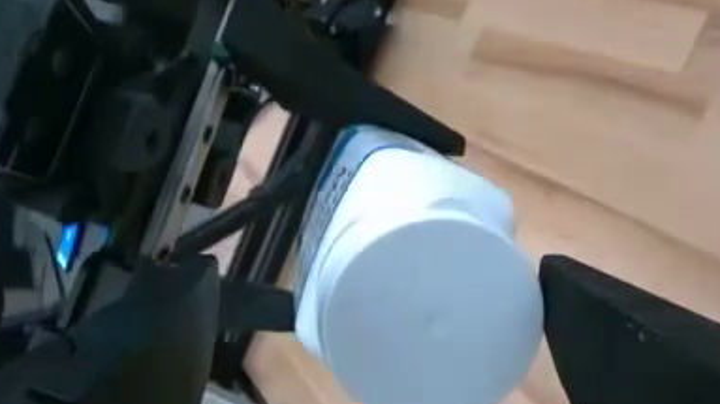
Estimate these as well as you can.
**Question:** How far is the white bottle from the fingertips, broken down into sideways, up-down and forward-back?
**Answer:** Right by 0.5 centimeters, then down by 0.2 centimeters, then back by 0.2 centimeters.

